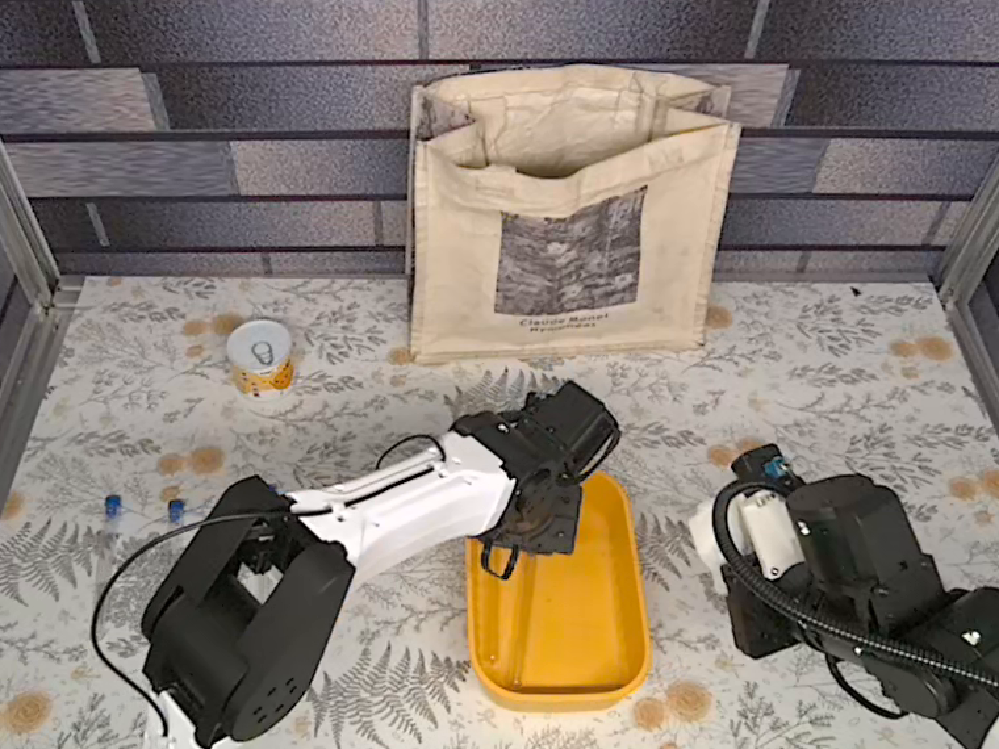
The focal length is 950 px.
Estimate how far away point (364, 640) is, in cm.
92.9
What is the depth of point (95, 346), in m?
1.169
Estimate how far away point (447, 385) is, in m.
1.137
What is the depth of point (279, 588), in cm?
52.9
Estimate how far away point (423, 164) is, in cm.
95.6
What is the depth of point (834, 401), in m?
1.117
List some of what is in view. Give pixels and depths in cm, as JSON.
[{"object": "beige canvas tote bag", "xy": [567, 209], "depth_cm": 95.0}]
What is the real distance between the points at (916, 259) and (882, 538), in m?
0.799
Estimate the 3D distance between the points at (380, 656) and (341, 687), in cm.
4.7
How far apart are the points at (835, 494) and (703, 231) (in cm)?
49.8
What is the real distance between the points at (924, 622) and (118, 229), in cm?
101.2
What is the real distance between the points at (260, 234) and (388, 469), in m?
0.673
